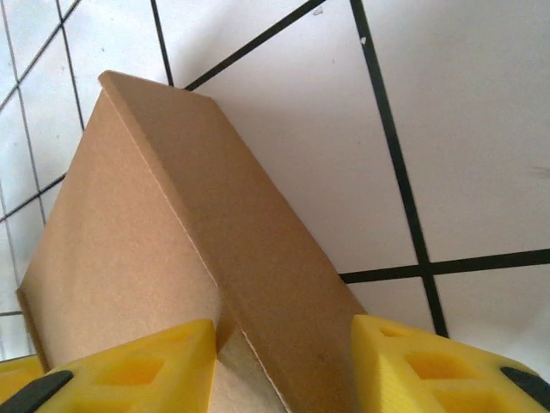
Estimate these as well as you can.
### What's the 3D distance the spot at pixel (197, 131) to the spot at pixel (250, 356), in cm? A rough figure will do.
8

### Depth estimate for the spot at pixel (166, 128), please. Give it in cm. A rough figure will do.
12

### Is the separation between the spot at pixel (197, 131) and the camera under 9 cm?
No.

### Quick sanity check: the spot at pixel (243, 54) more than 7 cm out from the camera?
Yes.

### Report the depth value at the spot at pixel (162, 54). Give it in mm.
176

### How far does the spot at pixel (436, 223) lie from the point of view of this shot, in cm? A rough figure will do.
10

